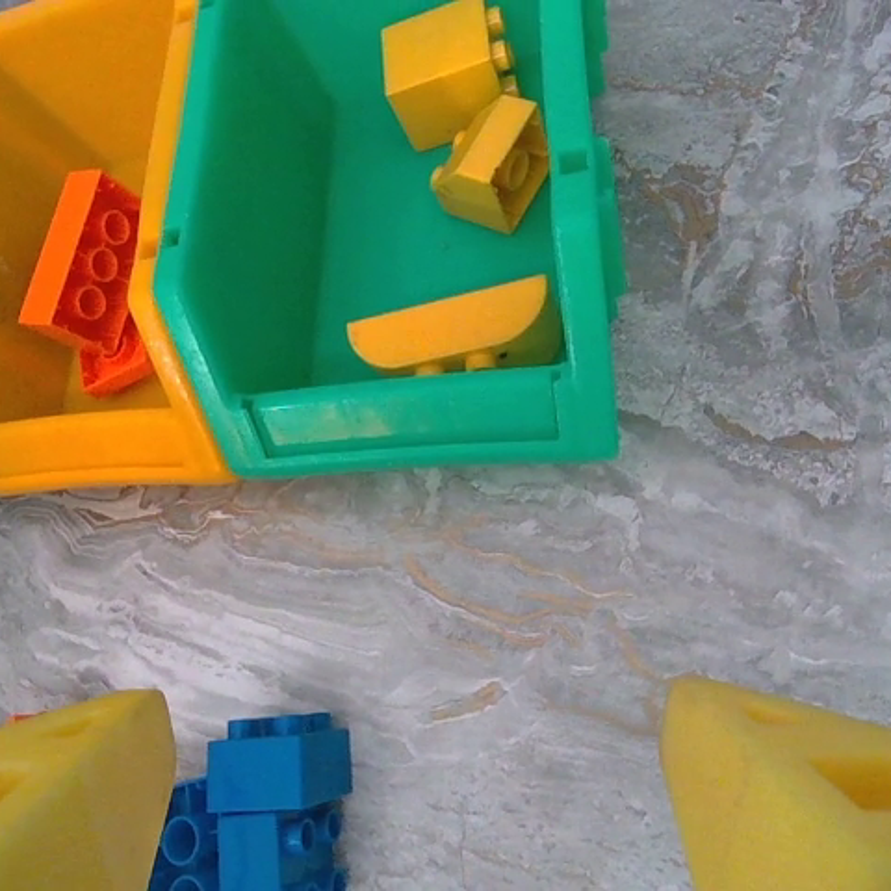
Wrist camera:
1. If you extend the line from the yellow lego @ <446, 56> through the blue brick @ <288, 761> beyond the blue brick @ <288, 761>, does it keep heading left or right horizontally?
left
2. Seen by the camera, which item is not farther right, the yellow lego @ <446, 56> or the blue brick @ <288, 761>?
the blue brick
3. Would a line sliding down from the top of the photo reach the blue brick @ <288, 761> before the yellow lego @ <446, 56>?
no
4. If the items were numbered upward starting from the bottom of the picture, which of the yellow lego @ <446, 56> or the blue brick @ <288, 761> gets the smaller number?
the blue brick
